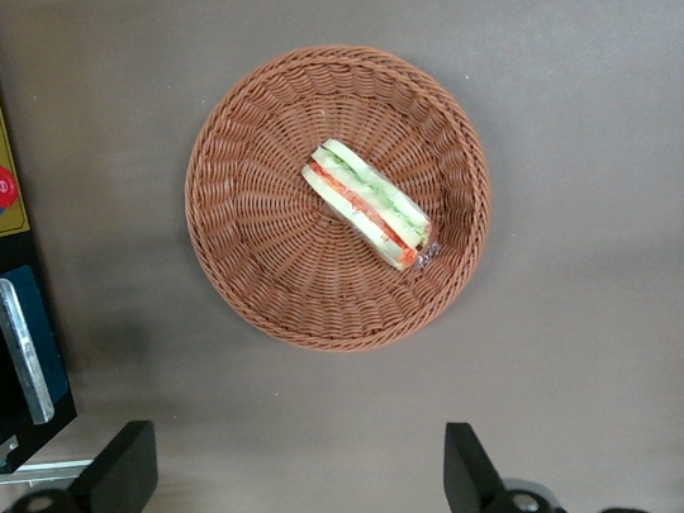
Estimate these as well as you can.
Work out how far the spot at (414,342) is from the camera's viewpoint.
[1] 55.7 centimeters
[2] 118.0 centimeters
[1] 55.7 centimeters
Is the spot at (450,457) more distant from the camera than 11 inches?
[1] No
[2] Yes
[1] No
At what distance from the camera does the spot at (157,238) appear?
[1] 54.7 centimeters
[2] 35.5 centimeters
[1] 54.7 centimeters
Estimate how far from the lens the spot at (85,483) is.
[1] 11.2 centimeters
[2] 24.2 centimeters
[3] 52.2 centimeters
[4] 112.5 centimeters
[1] 11.2 centimeters
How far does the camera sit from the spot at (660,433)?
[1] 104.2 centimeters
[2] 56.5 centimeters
[2] 56.5 centimeters
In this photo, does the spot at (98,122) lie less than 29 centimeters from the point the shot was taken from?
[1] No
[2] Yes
[1] No
